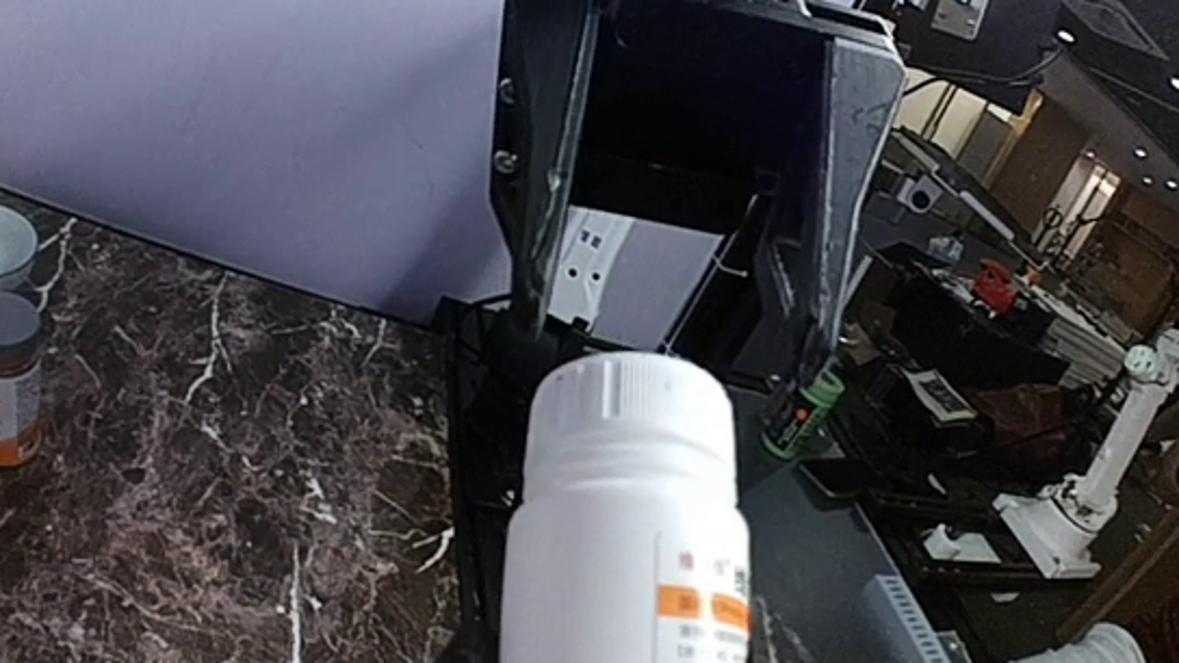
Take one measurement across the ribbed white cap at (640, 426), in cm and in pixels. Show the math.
Real size ≈ 2.8 cm
Edge pixels: (532, 425), (734, 427)
Size in pixels = √((734 - 532)² + (427 - 425)²) = 202 px
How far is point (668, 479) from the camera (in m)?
0.087
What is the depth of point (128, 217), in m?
0.699
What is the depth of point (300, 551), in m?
0.448
